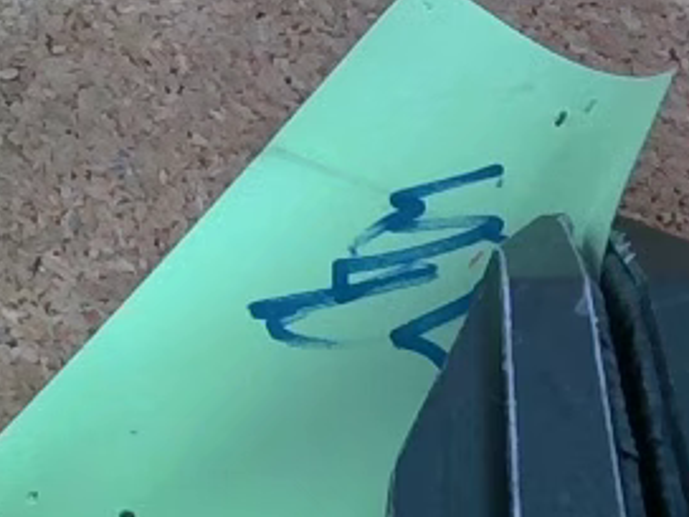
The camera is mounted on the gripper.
Compare the depth of the green note at <325, 416> and the spot at <520, 427>. Which is farther? Reply in plain English.
When the green note at <325, 416> and the spot at <520, 427> are compared by camera distance, the farther is the green note at <325, 416>.
Need depth of the spot at <533, 1> from the camera. Reply in plain English.
The z-distance from the camera to the spot at <533, 1> is 11.8 cm.
Camera distance of the spot at <107, 138>? Reply in plain English.
Measured from the camera, the spot at <107, 138> is 11.4 cm away.
How far away does the spot at <340, 84> sit from the point where this was shot? Reply in plain English.
From where the picture was taken, the spot at <340, 84> is about 11.5 cm away.
